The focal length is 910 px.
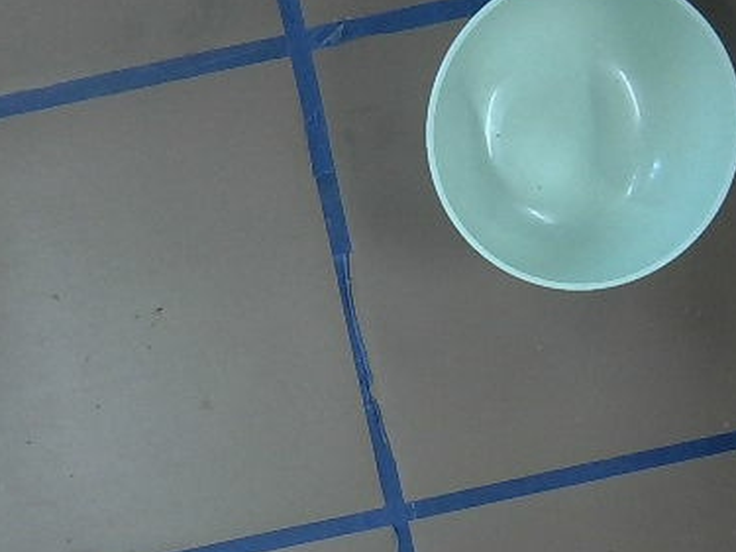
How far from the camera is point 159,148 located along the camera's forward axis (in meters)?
0.439

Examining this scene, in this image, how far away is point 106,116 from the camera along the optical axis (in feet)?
1.431

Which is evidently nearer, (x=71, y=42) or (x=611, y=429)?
(x=71, y=42)

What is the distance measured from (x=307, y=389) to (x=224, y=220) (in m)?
0.094

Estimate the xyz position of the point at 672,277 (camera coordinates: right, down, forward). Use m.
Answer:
(0.153, 0.001, 0.455)

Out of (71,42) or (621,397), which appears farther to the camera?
(621,397)

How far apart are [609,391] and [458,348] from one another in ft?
0.267

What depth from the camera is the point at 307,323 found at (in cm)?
45.4

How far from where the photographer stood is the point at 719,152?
0.397 meters

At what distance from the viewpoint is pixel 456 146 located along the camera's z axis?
41.6 centimetres

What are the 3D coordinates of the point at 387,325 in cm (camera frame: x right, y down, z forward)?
(1.0, 2.5, 45.5)

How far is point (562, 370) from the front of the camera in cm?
46.1

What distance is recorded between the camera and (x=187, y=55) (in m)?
0.432

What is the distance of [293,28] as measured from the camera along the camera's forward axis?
16.99 inches

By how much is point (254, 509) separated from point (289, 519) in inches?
0.74

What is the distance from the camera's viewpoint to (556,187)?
44.1 cm

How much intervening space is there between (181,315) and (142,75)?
116mm

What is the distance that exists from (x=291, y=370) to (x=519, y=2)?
0.672 ft

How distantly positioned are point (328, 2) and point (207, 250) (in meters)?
0.131

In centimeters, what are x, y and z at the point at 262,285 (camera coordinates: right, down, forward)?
(-5.2, 0.5, 45.1)
